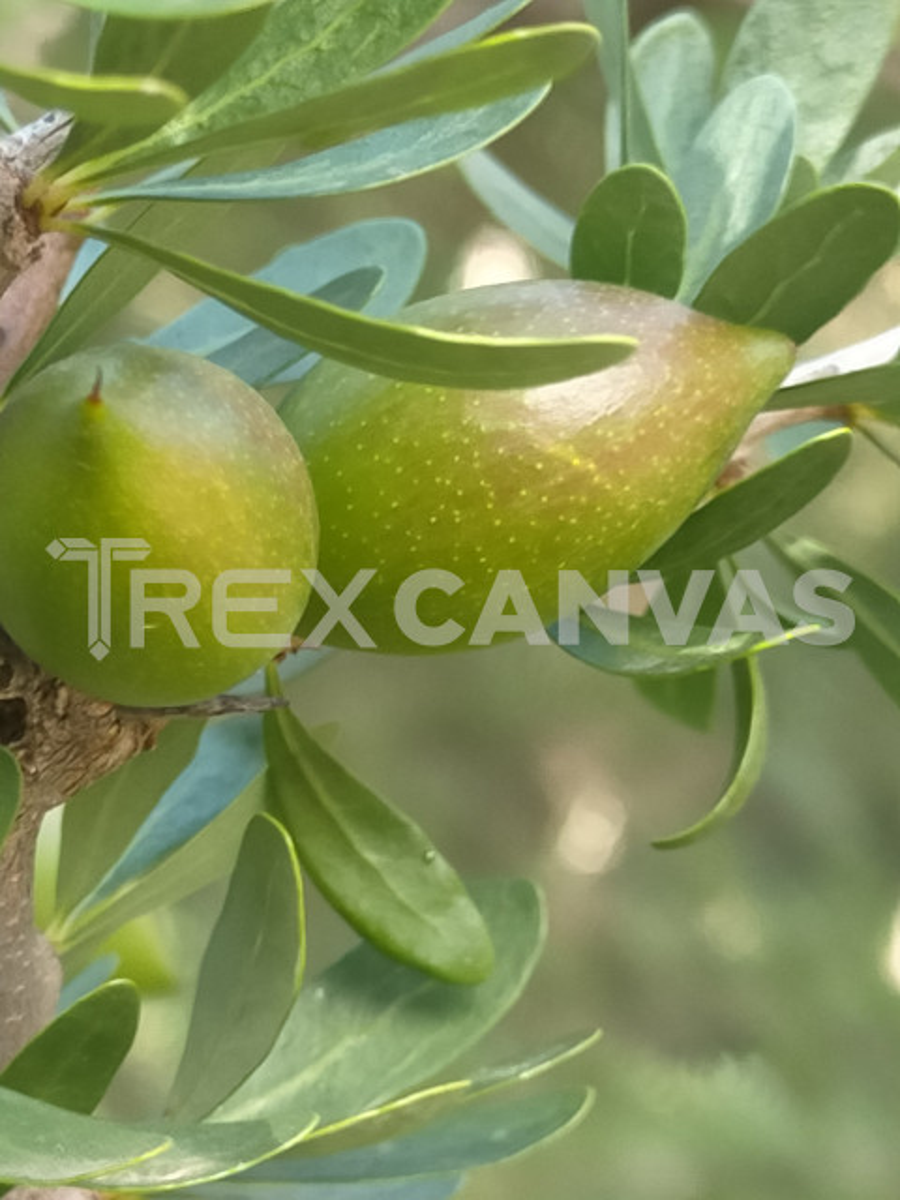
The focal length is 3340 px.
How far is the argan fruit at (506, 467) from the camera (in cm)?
19.6
